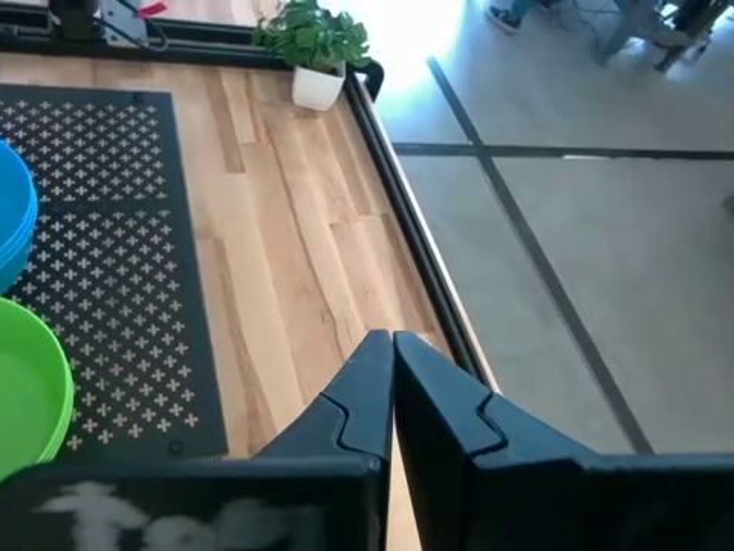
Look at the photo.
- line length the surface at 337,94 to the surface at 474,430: 69.2 centimetres
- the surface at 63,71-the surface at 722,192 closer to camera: the surface at 63,71
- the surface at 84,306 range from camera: 31.9 centimetres
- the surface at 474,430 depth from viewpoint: 6.5 centimetres
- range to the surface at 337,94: 69.8 centimetres
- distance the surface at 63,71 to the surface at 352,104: 38.5 centimetres
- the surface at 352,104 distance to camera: 75.5 centimetres
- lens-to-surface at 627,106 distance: 293.9 centimetres
